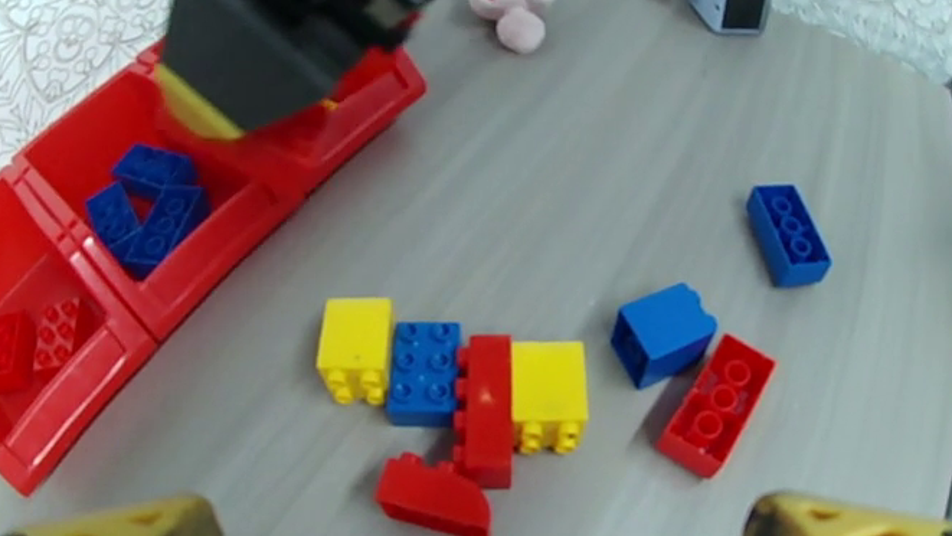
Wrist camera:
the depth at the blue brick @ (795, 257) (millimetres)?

305 mm

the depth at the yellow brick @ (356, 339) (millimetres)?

274 mm

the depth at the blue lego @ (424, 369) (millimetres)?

275 mm

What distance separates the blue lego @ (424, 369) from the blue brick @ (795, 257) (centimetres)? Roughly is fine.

21 cm

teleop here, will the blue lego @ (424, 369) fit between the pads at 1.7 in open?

yes

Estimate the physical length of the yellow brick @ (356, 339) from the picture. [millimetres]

50 mm

